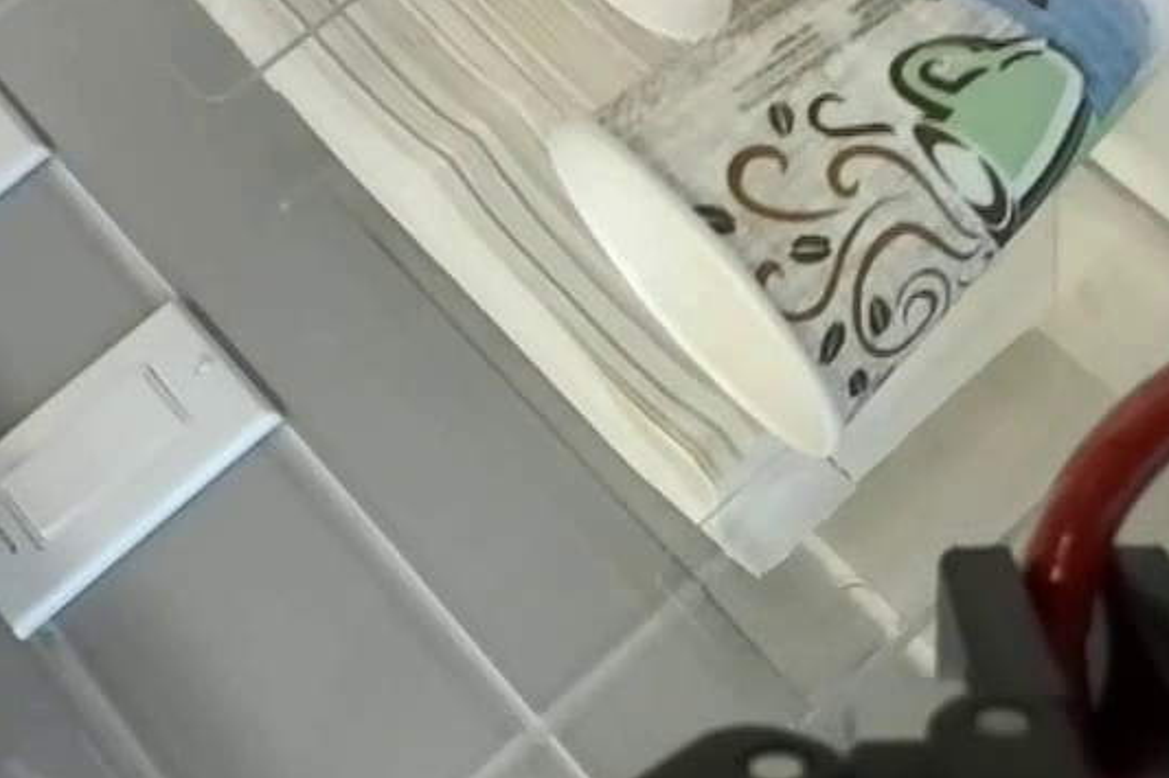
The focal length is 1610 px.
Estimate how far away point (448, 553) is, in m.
0.536
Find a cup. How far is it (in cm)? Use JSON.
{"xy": [812, 176], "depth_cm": 30.3}
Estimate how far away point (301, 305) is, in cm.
57.9
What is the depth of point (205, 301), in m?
0.586
